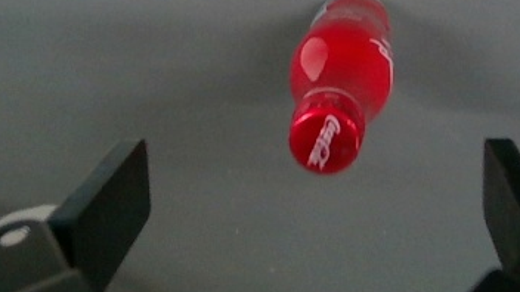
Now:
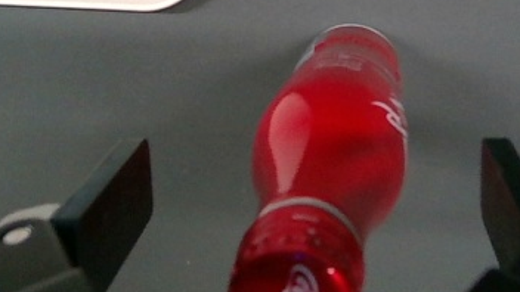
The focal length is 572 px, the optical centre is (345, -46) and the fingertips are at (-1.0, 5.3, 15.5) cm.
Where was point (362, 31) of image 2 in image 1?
out of view
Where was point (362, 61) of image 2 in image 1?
[362, 16]
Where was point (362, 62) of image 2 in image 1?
[362, 17]
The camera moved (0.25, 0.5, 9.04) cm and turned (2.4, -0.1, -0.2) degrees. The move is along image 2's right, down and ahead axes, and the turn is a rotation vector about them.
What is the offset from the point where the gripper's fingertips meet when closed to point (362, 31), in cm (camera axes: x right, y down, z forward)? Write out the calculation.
Match in image 1: out of view, so can't triangulate
Depth by eye: about 28.3 cm
Right of the camera = (x - centre x) * depth / focal length = (362 - 345) * 28.3 / 572 = 0.8 cm
Down from the camera = (y - centre y) * depth / focal length = (31 - (-46)) * 28.3 / 572 = 3.8 cm
From the fingertips = (right, down, depth) - fingertips = (0.8, 3.8, 28.3) - (-1.0, 5.3, 15.5) = (1.8, -1.5, 12.8) cm
Would closing now pinch that exact spot? no
